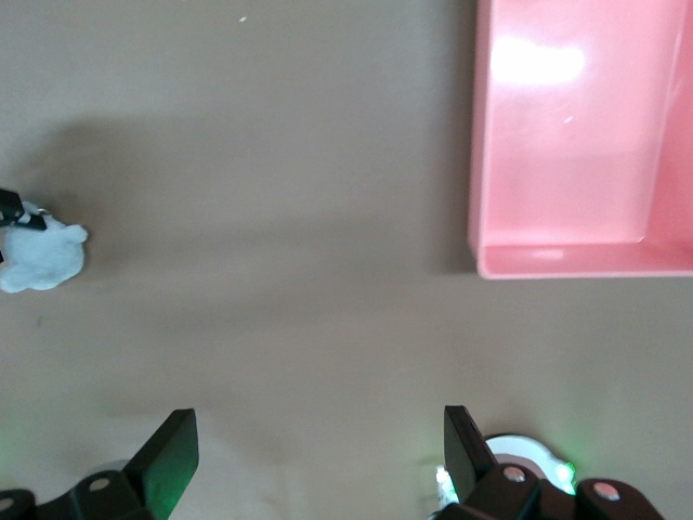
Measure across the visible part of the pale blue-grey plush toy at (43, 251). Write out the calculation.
Real span: about 9.8 cm
Edges: (40, 289), (47, 214)
Span in pixels = sqrt((47 - 40)^2 + (289 - 214)^2) = 75 px
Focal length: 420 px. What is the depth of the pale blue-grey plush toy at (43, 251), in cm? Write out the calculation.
Distance = focal length * real span / span in pixels = 420 * 9.8 / 75 = 54.9 cm
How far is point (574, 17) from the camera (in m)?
0.46
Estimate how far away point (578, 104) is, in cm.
48.3
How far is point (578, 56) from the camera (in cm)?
46.9
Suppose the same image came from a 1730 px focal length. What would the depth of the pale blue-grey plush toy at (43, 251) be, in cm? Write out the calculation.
Distance = focal length * real span / span in pixels = 1730 * 9.8 / 75 = 226.1 cm
